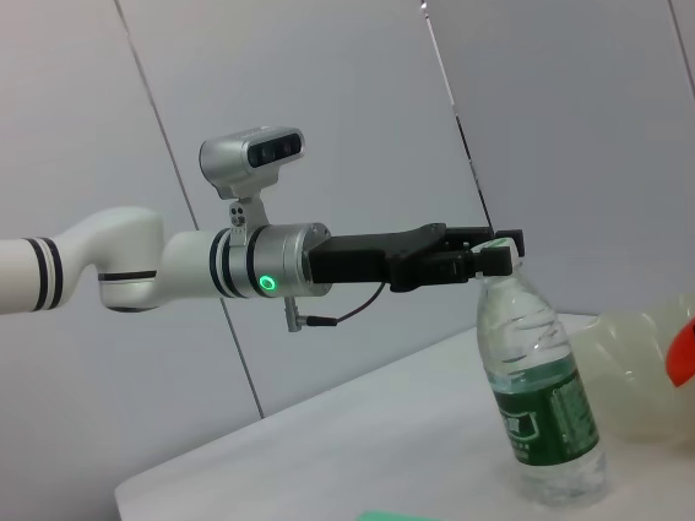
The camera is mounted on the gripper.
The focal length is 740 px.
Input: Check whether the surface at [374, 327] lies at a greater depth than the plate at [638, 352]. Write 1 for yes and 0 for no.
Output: 1
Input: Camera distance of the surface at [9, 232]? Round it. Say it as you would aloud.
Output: Eighty-six centimetres.
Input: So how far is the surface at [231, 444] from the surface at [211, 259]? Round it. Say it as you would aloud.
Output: Thirty-five centimetres.
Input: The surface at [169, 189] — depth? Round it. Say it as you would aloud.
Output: Ninety-two centimetres.
